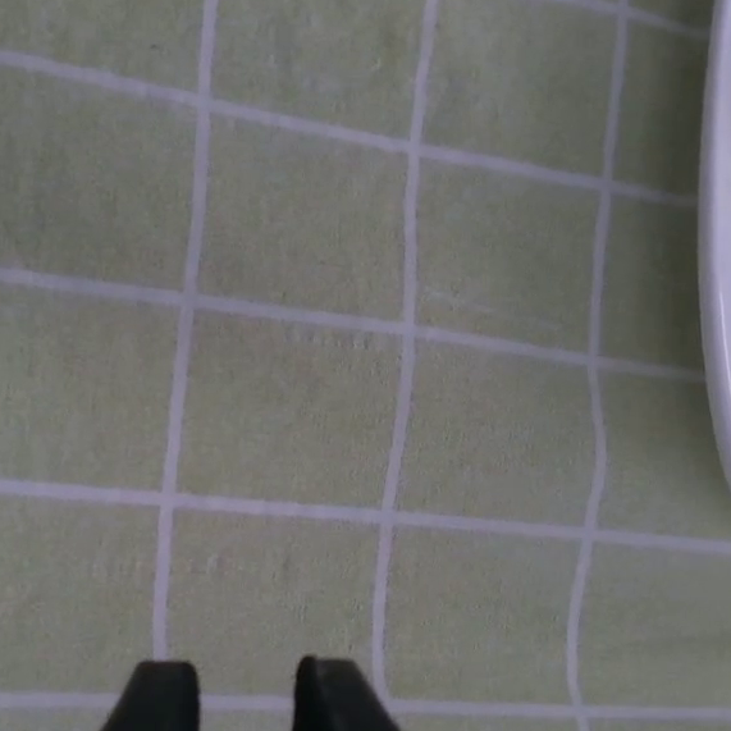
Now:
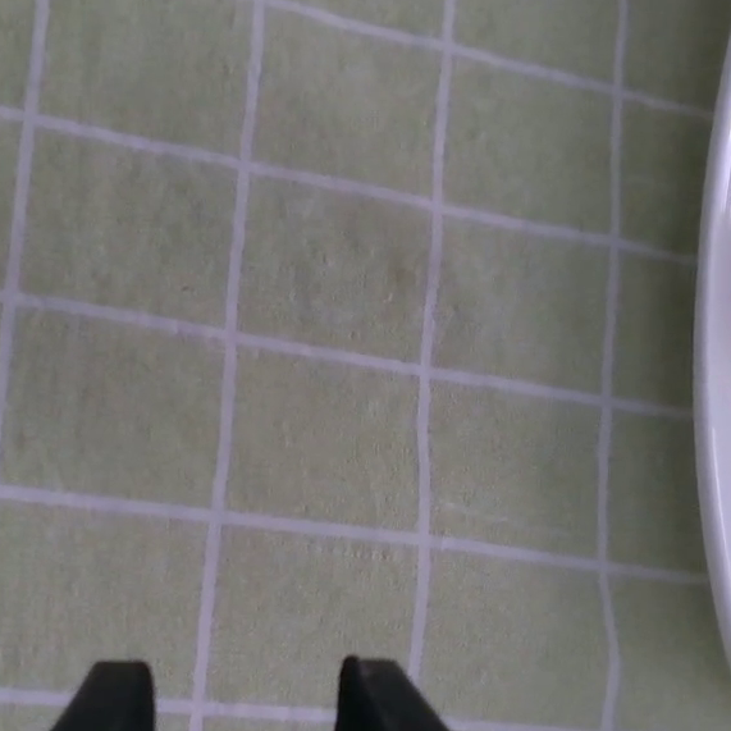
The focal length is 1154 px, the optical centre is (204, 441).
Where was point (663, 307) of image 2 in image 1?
[672, 84]
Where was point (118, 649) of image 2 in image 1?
[83, 438]
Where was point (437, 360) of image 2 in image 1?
[427, 136]
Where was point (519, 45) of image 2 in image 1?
out of view
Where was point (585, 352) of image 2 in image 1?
[586, 131]
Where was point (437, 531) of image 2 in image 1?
[422, 322]
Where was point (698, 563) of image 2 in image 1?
[693, 359]
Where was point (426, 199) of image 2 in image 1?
out of view
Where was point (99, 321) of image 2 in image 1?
[58, 82]
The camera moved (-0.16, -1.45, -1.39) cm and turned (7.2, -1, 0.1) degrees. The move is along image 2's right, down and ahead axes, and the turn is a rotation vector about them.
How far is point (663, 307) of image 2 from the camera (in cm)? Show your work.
In image 1: (672, 84)
Lens distortion: small
Without the rotation = (672, 84) rotated by (-7.2, 1, -0.1) degrees = (681, 235)
Disparity in y = 235 - 307 = -72 px
Pixels from centre = 235 - 441 = -206 px
Depth = (focal length × move down - pixels from centre × move ahead) / disparity = (1154 × (-1.45) - (-206) × (-1.39)) / (-72) = (-1673.3 - 286.34) / (-72) = -1959.64 / (-72) = 27.2 cm
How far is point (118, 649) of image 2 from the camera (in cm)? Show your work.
In image 1: (83, 438)
Lens distortion: small
Without the rotation = (83, 438) rotated by (-7.2, 1, -0.1) degrees = (103, 584)
Disparity in y = 584 - 649 = -65 px
Pixels from centre = 584 - 441 = 143 px
Depth = (focal length × move down - pixels from centre × move ahead) / disparity = (1154 × (-1.45) - 143 × (-1.39)) / (-65) = (-1673.3 - (-198.77)) / (-65) = -1474.53 / (-65) = 22.7 cm
